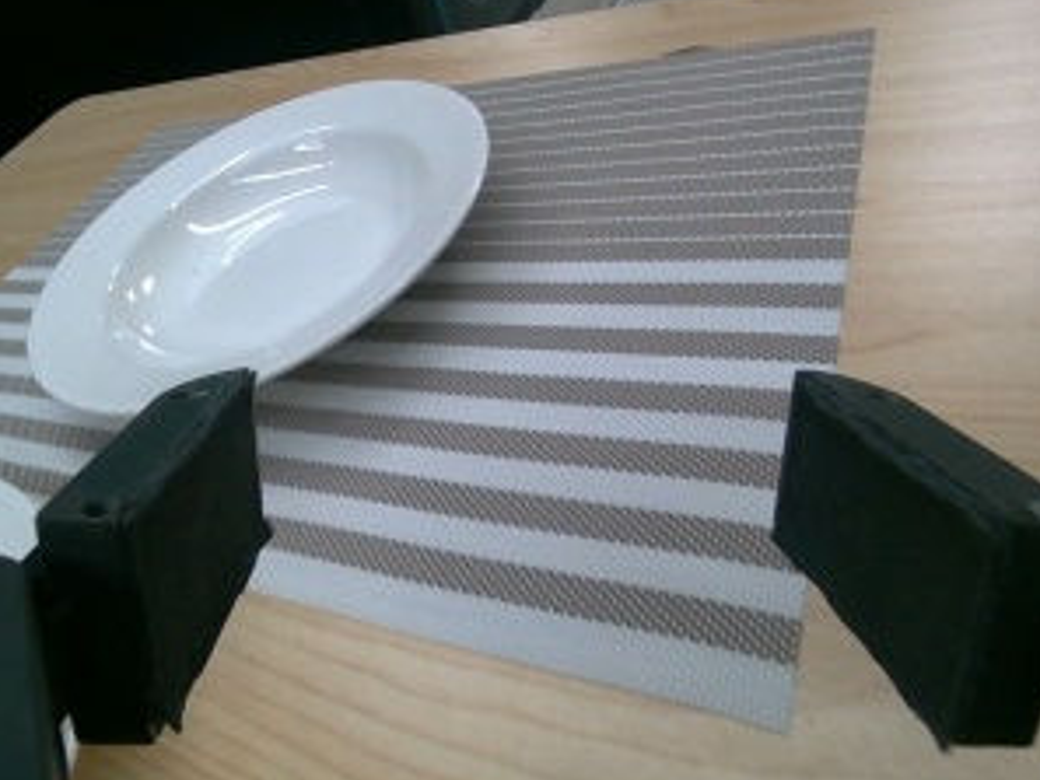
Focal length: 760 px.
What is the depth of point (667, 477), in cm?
21.3
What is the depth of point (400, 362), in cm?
28.5
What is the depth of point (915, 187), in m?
0.25
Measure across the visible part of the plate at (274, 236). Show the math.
Physical size: about 20.3 cm
Opposite edges: (40, 377), (478, 115)
Apparent size = sqrt((478 - 40)^2 + (377 - 115)^2) = 510 px
